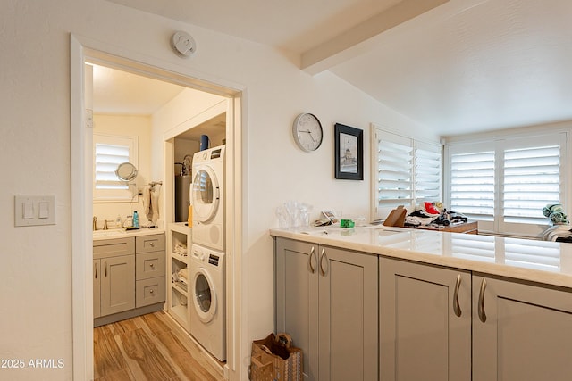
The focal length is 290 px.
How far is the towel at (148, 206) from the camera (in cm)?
349.2
